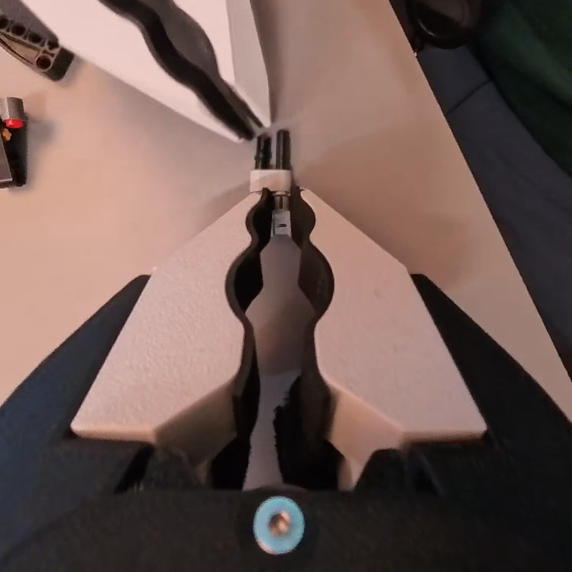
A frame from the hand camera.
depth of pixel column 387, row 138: 14.9 centimeters
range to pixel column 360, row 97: 14.9 centimeters
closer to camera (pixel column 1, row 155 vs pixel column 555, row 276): Pixel column 1, row 155
